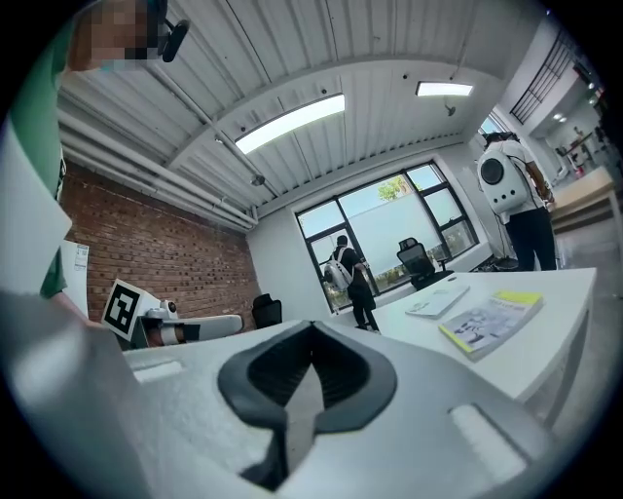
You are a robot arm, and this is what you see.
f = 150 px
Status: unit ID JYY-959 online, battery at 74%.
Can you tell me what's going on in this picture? A gripper's-eye view shows a bright room with a brick wall, large windows, a white table with reading material on it, and a few people, two of them wearing white backpacks.
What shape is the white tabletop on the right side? The white tabletop is rectangular.
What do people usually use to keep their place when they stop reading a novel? A bookmark
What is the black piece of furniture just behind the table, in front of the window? It is a black office chair.
What depth would a depth sensor at the camera report for point (x=390, y=156)? Tell me briefly. Its depth is about 8.3 feet.
Work out how far point (x=288, y=220) is from the camera's viewpoint. Tell me briefly. About 9.6 feet.
How far is point (x=393, y=142) from me, looking through this camera? Tell me briefly. 7.6 feet from the camera.
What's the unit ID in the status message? JYY-959
Which is nearer to the camera, would you say: the white book at (x=437, y=301) or point (x=432, y=219)? Tell me briefly. the white book at (x=437, y=301)
